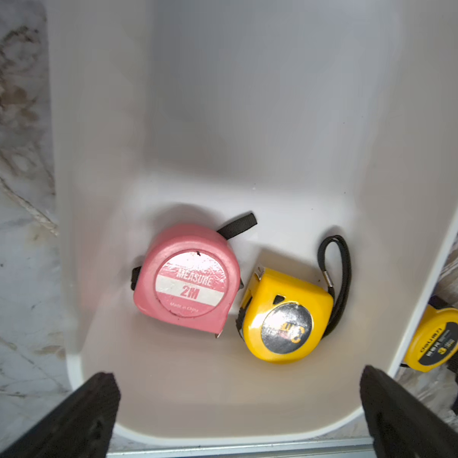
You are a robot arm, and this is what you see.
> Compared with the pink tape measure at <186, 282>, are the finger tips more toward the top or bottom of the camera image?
The finger tips are nearer the bottom of the camera image than the pink tape measure at <186, 282>.
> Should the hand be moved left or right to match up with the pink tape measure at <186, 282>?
To bring the tool in line with the pink tape measure at <186, 282>, nudge it left.
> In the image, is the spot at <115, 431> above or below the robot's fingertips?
In the image, the spot at <115, 431> is below the robot's fingertips.
